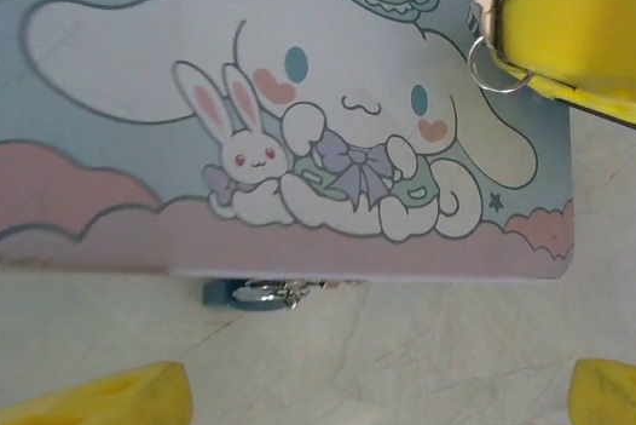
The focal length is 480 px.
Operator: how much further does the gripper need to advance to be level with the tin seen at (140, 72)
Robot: Roughly 1.9 centimeters ahead of the tips.
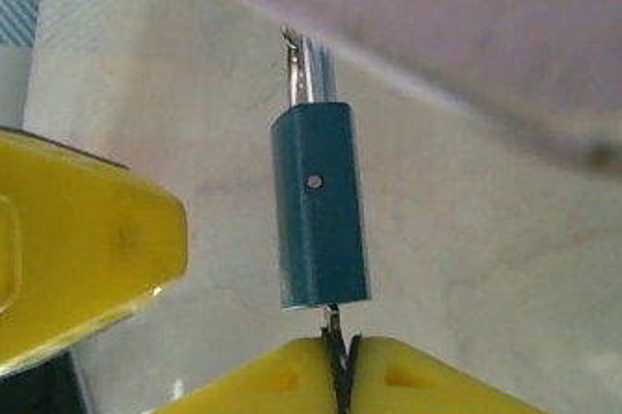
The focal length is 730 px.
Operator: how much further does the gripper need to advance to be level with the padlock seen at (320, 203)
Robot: Roughly 1.3 centimeters ahead of the tips.
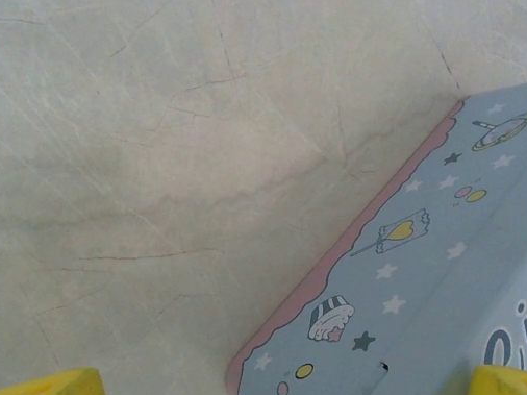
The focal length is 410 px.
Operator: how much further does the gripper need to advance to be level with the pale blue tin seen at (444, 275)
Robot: Roughly 2.7 centimeters ahead of the tips.
